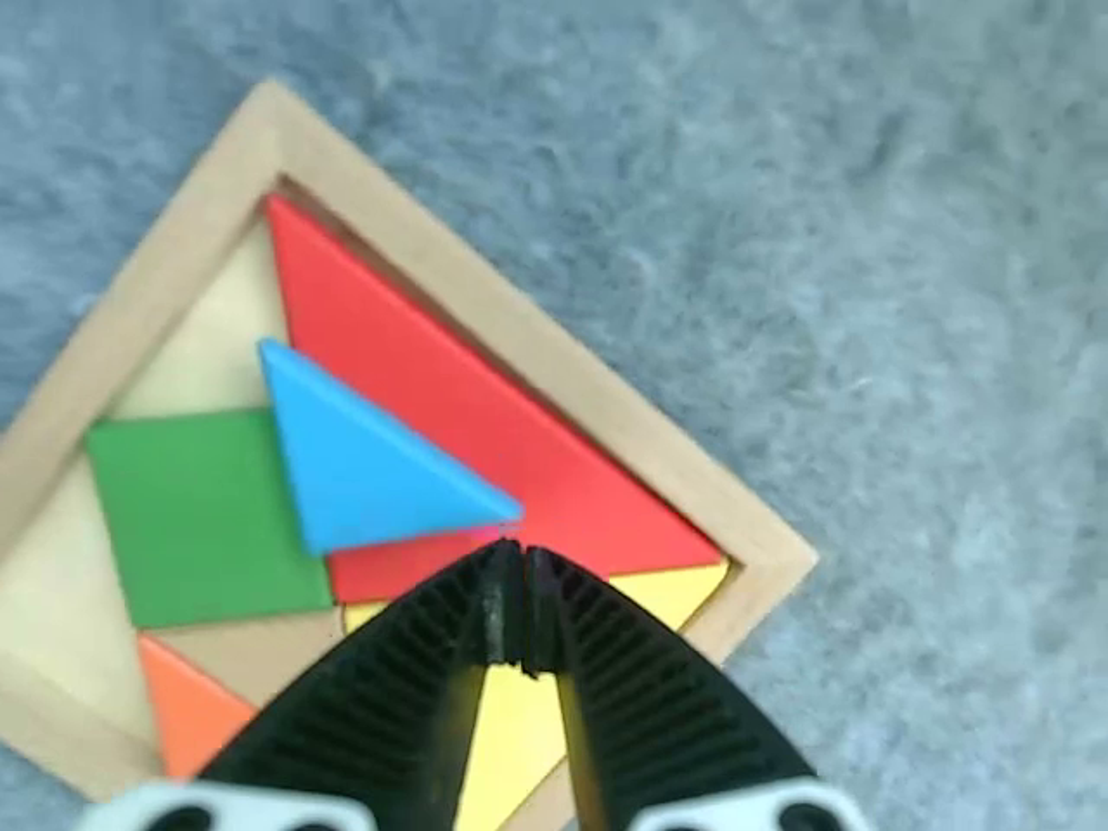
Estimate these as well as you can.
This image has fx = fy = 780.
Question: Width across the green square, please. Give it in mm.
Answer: 30

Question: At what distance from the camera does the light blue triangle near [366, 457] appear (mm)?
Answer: 125

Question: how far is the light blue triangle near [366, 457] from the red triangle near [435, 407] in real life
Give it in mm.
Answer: 14

